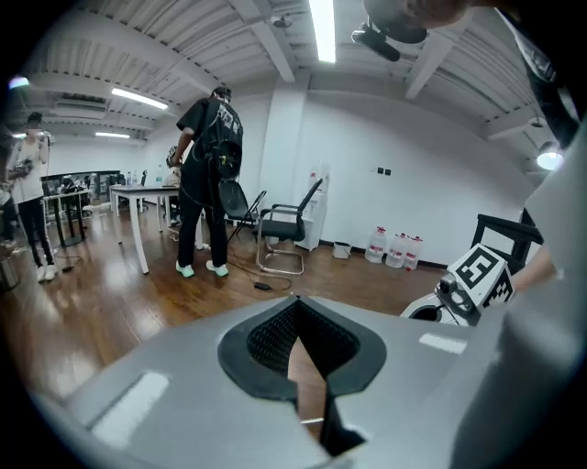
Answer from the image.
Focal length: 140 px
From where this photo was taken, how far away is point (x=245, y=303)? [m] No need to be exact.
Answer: 0.87 metres
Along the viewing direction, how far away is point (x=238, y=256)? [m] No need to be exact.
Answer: 1.49 metres
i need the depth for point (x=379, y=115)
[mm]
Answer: 1485 millimetres
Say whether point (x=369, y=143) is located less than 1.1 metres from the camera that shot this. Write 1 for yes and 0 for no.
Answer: 0
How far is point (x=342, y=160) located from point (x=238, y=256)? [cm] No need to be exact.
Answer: 190 centimetres
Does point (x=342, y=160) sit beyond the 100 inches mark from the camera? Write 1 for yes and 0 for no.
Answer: 0
